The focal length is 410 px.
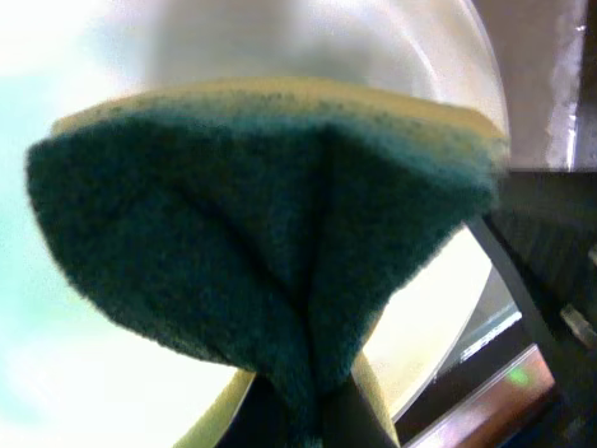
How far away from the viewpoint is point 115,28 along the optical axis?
9.4 centimetres

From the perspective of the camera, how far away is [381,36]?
0.411 feet

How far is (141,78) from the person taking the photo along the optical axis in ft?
0.33

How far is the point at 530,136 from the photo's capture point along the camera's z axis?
0.579ft

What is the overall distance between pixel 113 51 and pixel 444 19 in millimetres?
103

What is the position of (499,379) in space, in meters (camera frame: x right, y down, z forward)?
(0.110, 0.085, 0.221)

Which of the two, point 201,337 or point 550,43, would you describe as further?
point 550,43

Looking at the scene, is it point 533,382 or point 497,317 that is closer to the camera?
point 497,317

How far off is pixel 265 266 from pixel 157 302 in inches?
0.81

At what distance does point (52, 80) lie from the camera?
9.2 centimetres

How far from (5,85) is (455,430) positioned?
0.26 meters

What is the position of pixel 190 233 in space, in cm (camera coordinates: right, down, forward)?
(-1.9, 0.2, 7.5)

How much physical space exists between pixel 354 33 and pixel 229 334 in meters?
0.09

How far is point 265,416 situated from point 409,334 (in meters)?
0.13

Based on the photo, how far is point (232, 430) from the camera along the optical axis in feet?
0.20

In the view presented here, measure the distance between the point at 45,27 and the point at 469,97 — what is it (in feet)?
0.44

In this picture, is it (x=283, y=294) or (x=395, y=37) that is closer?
(x=283, y=294)

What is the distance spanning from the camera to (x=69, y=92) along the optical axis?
3.71 inches

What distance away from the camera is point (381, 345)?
0.573 ft

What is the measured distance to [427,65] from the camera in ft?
0.45

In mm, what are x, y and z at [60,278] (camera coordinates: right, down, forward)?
(-62, 14, 108)

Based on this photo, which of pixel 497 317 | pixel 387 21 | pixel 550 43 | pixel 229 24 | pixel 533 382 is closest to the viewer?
pixel 229 24

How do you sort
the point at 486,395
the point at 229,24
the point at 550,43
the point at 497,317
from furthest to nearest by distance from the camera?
the point at 486,395
the point at 497,317
the point at 550,43
the point at 229,24
